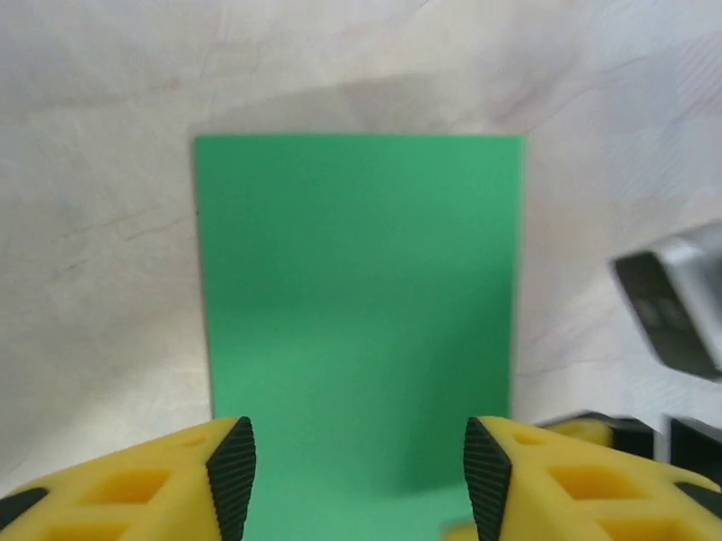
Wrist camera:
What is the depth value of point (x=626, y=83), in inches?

10.4

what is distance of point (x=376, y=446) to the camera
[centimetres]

13.5

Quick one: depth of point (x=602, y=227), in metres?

0.254

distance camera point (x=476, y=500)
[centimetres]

8.6

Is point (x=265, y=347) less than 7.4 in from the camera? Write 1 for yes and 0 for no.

1

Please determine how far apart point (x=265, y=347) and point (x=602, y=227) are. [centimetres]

21.8

